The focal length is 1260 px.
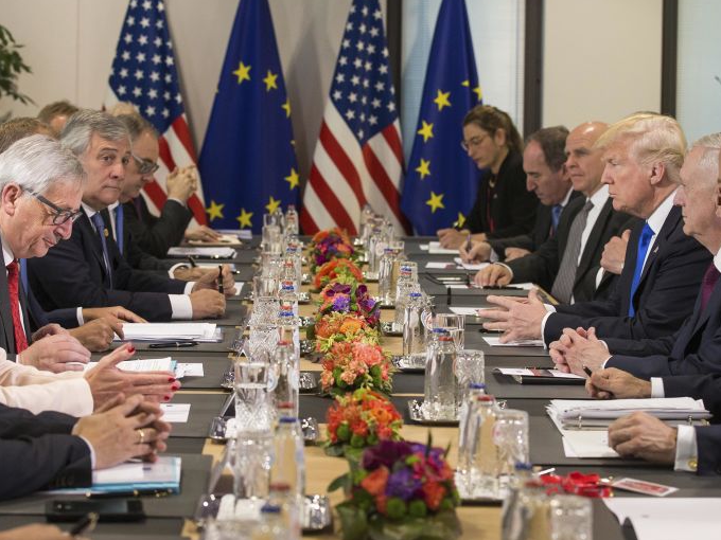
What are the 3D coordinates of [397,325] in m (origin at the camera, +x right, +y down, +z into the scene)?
(0.13, 0.19, 4.38)

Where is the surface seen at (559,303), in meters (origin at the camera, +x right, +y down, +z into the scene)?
(0.85, 0.14, 5.43)

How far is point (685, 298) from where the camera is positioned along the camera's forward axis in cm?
423

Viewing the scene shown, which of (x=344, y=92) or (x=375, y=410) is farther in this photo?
(x=344, y=92)

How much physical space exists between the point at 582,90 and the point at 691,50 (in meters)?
0.91

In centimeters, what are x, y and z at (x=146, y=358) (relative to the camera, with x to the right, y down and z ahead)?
(-64, 26, 375)

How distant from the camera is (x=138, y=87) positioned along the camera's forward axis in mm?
8987

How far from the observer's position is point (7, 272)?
3.71 m

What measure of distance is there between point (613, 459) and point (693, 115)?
24.4 feet

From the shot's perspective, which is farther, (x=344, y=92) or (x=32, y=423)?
(x=344, y=92)

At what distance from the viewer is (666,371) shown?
11.9 feet

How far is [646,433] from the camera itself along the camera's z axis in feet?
8.39

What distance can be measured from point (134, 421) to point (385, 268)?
270 centimetres

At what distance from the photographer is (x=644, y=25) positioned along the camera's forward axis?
9.50 m

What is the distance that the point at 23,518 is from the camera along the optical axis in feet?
7.00

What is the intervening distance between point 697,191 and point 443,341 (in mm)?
1179

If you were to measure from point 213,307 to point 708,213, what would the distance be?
1.89 metres

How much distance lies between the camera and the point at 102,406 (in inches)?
113

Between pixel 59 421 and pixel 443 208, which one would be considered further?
pixel 443 208

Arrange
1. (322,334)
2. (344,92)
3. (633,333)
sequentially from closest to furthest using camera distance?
(322,334) → (633,333) → (344,92)

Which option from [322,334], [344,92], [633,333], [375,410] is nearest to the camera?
[375,410]

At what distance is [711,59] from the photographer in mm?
9599

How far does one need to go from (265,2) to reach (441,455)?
7.47 meters
